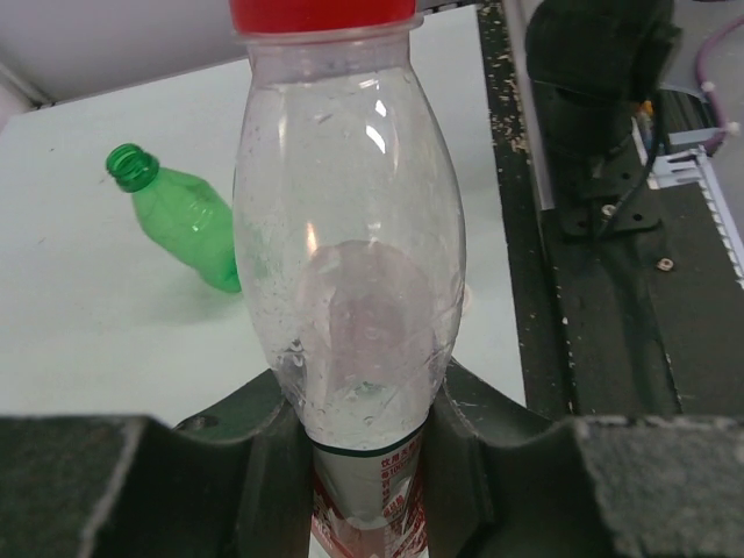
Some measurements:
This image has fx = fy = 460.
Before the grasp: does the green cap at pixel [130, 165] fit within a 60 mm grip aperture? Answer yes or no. yes
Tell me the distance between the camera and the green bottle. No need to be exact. 327 mm
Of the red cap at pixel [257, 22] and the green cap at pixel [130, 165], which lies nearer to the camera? the red cap
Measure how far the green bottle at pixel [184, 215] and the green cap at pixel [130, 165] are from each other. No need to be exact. 47 mm
